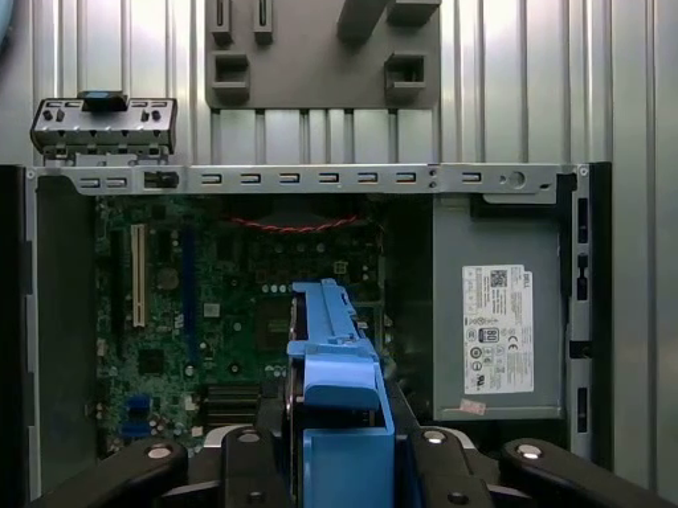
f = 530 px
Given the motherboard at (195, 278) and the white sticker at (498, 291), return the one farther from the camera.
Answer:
the motherboard
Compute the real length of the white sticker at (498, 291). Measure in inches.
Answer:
3.0 in
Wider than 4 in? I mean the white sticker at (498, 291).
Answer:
nope
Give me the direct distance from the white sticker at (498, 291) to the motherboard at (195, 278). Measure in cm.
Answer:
24.9 cm
